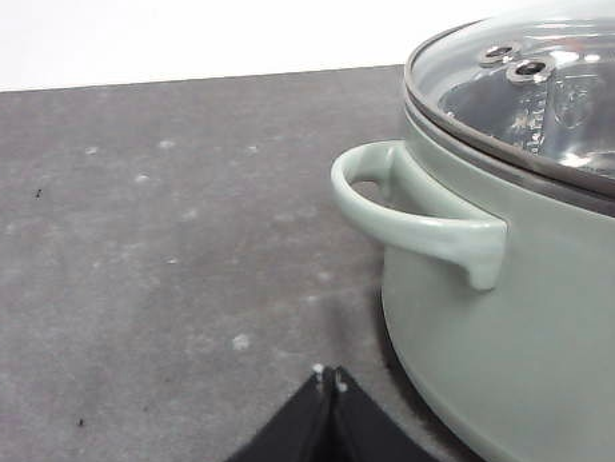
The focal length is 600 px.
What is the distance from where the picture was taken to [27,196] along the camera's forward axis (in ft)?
1.57

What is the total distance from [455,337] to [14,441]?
197 millimetres

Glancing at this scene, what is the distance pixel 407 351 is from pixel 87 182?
341mm

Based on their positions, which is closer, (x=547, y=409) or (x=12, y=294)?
(x=547, y=409)

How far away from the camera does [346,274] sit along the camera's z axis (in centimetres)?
36.6

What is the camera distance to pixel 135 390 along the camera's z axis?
29.0cm

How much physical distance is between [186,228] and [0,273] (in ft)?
0.38

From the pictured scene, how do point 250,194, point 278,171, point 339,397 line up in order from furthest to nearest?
point 278,171 > point 250,194 > point 339,397

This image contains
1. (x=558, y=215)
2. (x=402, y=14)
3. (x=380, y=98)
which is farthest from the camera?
(x=402, y=14)

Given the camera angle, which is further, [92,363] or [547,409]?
[92,363]

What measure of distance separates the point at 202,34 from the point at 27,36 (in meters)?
0.19

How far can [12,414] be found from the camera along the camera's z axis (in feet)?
0.92

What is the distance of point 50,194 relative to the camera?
48.2cm

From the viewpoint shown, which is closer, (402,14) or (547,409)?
(547,409)

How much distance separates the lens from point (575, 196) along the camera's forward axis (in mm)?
161

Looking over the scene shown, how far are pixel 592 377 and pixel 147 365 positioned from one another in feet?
0.69

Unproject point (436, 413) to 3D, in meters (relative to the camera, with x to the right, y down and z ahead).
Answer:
(0.053, 0.075, 0.245)

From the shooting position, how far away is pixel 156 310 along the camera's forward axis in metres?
0.34

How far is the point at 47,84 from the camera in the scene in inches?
28.43

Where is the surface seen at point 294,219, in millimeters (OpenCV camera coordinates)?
(-9, -8, 430)

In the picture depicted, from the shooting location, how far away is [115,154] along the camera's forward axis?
0.55m

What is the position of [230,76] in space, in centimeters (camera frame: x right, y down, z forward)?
(-9.2, -18.3, 73.8)

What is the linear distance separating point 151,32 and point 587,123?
530 millimetres
